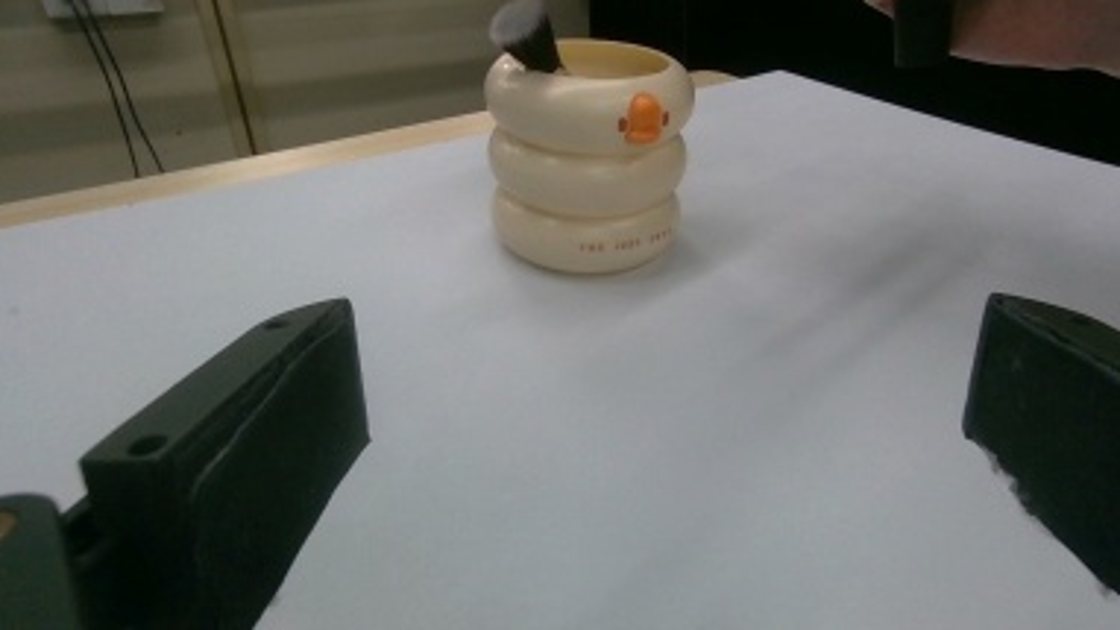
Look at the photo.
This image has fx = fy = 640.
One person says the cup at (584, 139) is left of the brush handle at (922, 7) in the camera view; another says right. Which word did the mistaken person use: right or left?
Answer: Right.
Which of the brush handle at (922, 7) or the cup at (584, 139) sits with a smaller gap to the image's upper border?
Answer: The brush handle.
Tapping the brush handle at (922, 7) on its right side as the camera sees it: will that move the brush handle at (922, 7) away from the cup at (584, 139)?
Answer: No.
